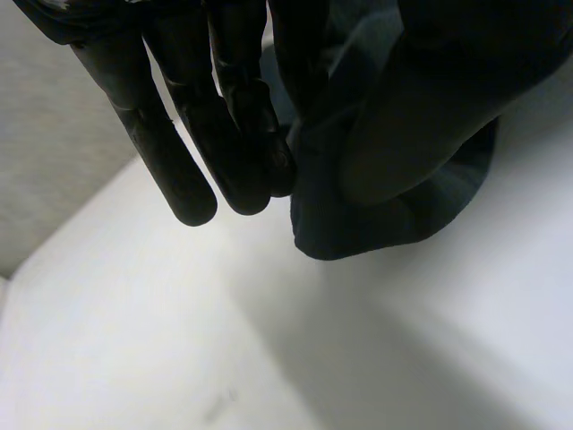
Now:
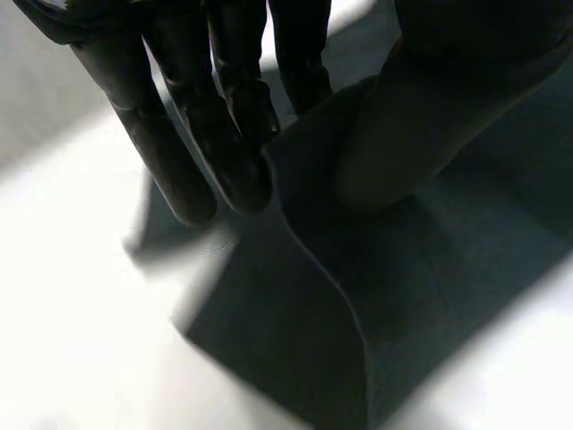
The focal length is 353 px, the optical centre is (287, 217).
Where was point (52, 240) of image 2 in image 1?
[155, 238]
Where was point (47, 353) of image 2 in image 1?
[184, 332]
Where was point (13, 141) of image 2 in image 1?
[96, 157]
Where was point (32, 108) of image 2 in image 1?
[108, 125]
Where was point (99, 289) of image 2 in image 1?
[216, 273]
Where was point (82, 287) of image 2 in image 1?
[199, 273]
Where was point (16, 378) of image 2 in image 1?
[162, 356]
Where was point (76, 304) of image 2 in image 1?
[198, 288]
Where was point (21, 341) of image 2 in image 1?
[156, 326]
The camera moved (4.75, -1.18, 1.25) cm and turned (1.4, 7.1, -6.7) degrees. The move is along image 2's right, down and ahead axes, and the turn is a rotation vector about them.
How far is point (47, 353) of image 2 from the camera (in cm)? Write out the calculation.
In image 1: (184, 332)
Lens distortion: small
Without the rotation = (184, 332) rotated by (-1.4, -7.1, 6.7) degrees = (119, 331)
Disparity in x = 119 - 47 = 72 px
Pixels from centre = 119 - 287 = -168 px
Depth = (focal length * move right - pixels from centre * move ahead) / disparity = (353 * 4.75 - (-168) * 1.25) / 72 = (1676.75 - (-210)) / 72 = 1886.75 / 72 = 26.2 cm
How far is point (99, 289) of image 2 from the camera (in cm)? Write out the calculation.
In image 1: (216, 273)
Lens distortion: small
Without the rotation = (216, 273) rotated by (-1.4, -7.1, 6.7) degrees = (162, 272)
Disparity in x = 162 - 99 = 63 px
Pixels from centre = 162 - 287 = -125 px
Depth = (focal length * move right - pixels from centre * move ahead) / disparity = (353 * 4.75 - (-125) * 1.25) / 63 = (1676.75 - (-156.25)) / 63 = 1833 / 63 = 29.1 cm
